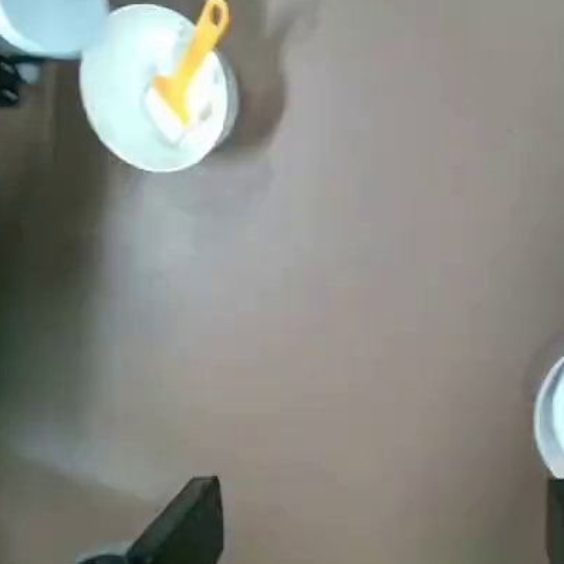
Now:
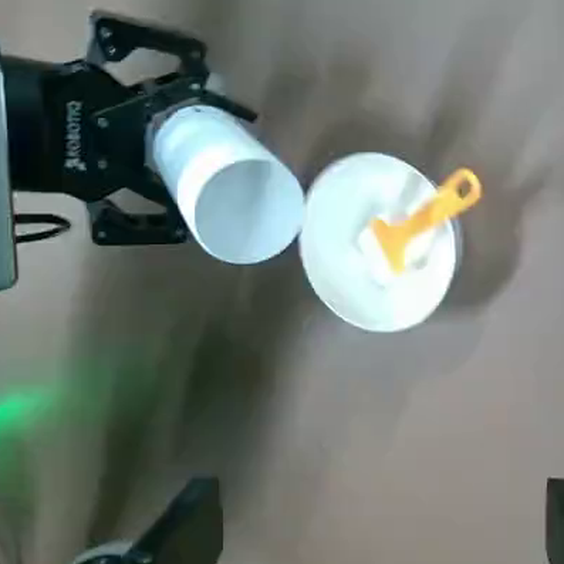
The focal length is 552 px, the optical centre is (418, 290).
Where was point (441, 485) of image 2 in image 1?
[265, 315]
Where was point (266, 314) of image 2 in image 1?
[70, 201]
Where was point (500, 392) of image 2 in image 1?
[296, 215]
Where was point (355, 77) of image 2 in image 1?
out of view
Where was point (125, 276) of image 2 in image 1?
out of view
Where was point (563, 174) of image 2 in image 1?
[306, 12]
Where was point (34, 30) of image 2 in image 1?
out of view
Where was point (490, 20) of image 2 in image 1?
out of view
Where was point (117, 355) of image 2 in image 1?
out of view
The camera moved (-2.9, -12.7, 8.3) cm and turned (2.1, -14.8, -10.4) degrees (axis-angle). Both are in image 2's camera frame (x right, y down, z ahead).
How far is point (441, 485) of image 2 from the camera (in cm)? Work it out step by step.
Same point in image 1: (265, 315)
Lens distortion: small
With the camera's turn undone = (265, 315) rotated by (-2.1, 14.8, 10.4) degrees = (407, 320)
Disparity in y = 320 - 485 = -165 px
Pixels from centre = 320 - 290 = 30 px
Depth = (focal length * move down - pixels from centre * move ahead) / disparity = (552 * (-12.7) - 30 * 8.3) / (-165) = (-7010.4 - 249) / (-165) = -7259.4 / (-165) = 44.0 cm
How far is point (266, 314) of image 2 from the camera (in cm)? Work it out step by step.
Same point in image 1: (70, 201)
Lens distortion: small
With the camera's turn undone = (70, 201) rotated by (-2.1, 14.8, 10.4) degrees = (262, 188)
Disparity in y = 188 - 314 = -126 px
Pixels from centre = 188 - 290 = -102 px
Depth = (focal length * move down - pixels from centre * move ahead) / disparity = (552 * (-12.7) - (-102) * 8.3) / (-126) = (-7010.4 - (-846.6)) / (-126) = -6163.8 / (-126) = 48.9 cm
